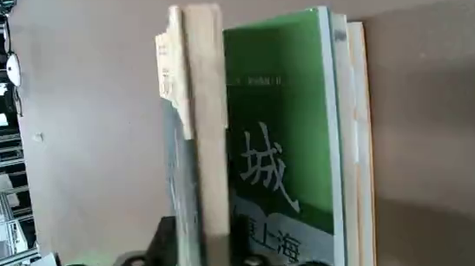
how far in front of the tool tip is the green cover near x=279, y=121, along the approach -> 0.038m.
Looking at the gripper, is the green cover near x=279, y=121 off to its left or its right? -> Right.
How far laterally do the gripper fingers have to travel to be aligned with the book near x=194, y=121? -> Left by 0.002m.
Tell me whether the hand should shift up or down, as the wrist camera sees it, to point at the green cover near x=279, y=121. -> Up.
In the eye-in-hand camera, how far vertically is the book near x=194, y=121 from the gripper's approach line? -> Up by 0.054m.
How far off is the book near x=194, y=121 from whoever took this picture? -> 0.127m.
